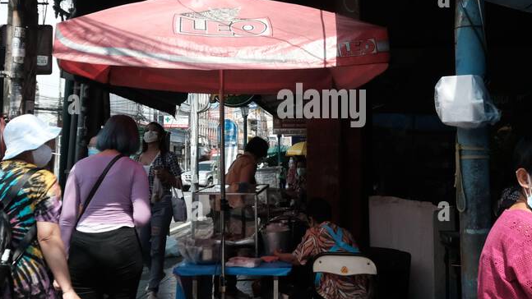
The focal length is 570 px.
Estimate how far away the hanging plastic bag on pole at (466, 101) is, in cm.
286.1
